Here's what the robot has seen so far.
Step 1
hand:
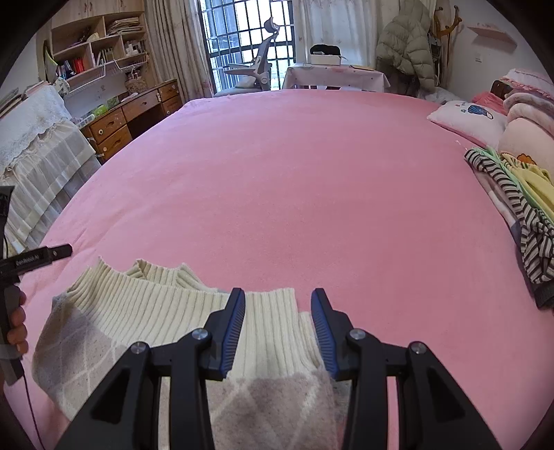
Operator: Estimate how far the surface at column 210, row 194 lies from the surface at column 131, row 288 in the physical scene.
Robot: 0.214 m
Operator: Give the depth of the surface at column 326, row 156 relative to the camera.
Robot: 0.425 m
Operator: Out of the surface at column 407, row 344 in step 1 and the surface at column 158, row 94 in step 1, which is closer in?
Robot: The surface at column 407, row 344 in step 1
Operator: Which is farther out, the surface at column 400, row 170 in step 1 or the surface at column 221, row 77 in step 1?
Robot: The surface at column 221, row 77 in step 1
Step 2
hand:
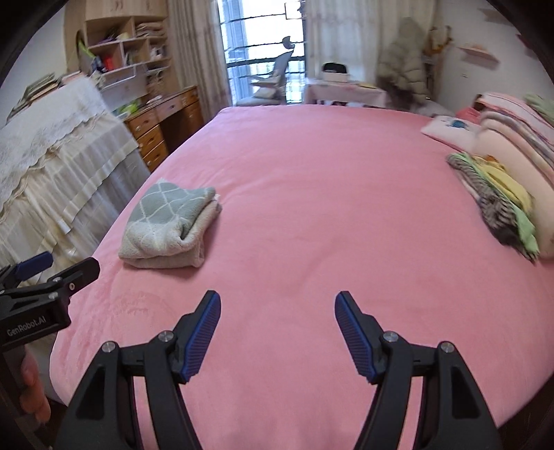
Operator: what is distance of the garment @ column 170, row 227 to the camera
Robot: 0.397 m
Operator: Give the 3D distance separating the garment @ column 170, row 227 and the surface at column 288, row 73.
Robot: 2.324 m
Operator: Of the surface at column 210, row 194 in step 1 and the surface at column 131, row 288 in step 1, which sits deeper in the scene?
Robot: The surface at column 210, row 194 in step 1
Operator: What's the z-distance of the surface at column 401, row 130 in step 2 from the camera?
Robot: 0.921 m
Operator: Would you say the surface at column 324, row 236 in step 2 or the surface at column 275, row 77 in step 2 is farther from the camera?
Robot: The surface at column 275, row 77 in step 2
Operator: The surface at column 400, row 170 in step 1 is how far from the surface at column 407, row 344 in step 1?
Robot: 0.354 m
